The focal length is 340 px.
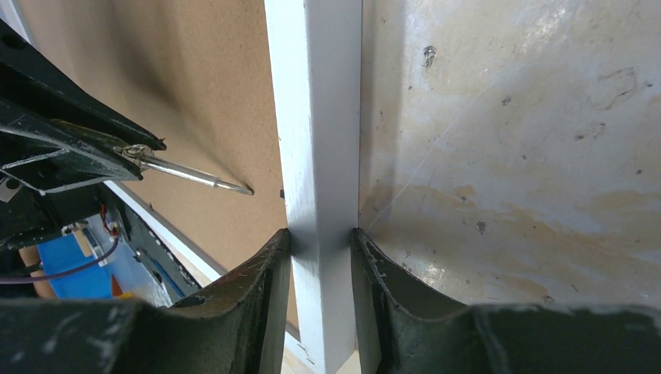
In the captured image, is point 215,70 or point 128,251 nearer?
point 215,70

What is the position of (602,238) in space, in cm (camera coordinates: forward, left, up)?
(8.7, -7.1, -1.3)

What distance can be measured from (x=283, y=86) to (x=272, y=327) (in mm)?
74

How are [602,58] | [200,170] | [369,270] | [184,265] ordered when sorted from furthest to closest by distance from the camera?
[184,265] → [200,170] → [369,270] → [602,58]

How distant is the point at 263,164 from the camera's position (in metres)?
0.177

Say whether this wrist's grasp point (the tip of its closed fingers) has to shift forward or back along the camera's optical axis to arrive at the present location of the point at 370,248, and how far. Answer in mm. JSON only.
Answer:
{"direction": "back", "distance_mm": 32}

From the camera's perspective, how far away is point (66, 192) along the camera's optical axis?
48.9 centimetres

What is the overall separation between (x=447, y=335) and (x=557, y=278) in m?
0.079

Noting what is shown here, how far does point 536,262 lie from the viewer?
4.00 inches

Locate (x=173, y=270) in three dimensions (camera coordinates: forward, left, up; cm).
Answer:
(42.1, 19.8, -10.2)

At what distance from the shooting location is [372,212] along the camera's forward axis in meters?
0.141

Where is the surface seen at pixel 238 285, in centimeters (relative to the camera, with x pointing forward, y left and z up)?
(8.5, 2.4, -2.4)

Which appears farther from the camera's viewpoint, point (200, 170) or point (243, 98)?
point (200, 170)

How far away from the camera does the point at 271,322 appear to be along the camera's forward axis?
9.0 cm

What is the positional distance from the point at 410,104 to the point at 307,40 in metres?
0.038

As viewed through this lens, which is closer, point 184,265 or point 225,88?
point 225,88

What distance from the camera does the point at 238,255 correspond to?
246 millimetres

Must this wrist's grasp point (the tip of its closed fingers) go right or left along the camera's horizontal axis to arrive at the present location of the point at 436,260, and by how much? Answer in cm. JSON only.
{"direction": "right", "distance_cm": 4.4}

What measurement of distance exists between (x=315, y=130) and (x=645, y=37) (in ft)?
0.270

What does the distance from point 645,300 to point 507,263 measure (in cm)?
3.3

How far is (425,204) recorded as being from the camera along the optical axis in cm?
12.1

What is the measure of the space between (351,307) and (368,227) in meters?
0.045

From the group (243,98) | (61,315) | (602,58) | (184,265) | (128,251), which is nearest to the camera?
(61,315)

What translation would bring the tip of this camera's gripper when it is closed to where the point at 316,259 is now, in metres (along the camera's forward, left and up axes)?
(-0.012, 0.002, -0.008)

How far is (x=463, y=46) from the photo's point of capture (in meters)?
0.092

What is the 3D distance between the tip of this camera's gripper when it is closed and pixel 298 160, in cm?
4.3

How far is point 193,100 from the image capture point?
20.1cm
